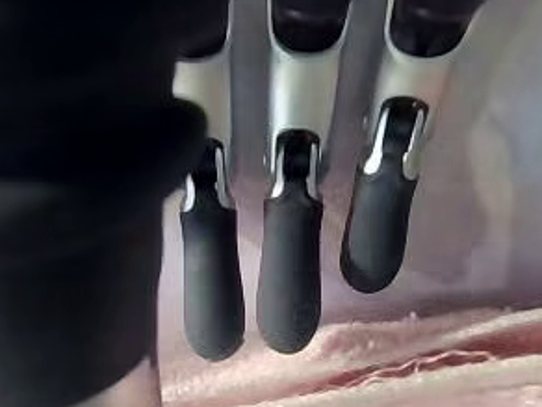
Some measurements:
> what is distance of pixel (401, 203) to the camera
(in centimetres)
11.7 cm
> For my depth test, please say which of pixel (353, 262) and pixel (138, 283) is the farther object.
Pixel (353, 262)
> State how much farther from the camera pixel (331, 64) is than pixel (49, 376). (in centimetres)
5.9 cm
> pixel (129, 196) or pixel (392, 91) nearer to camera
Pixel (129, 196)
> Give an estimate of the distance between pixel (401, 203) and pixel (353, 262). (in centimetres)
1.5 cm
